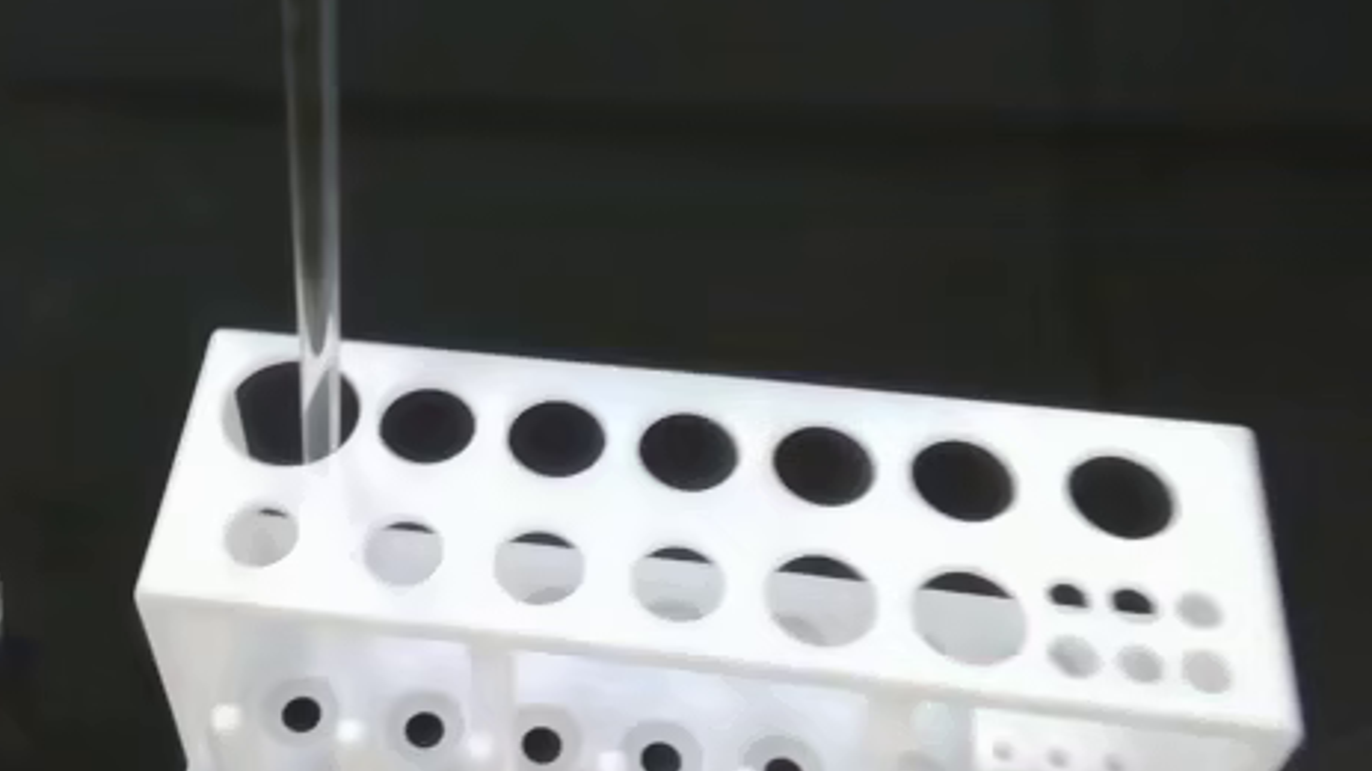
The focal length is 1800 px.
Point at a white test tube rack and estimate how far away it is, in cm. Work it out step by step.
Position in the image: (721, 644)
Edges: (140, 614), (1298, 732)
Span in pixels = sqrt((1298 - 140)**2 + (732 - 614)**2) = 1164 px
Real span ~ 22.6 cm
Depth = focal length * real span / span in pixels = 1800 * 22.6 / 1164 = 34.9 cm
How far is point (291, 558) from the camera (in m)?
0.37
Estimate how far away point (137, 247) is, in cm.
55.3
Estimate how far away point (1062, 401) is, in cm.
50.0
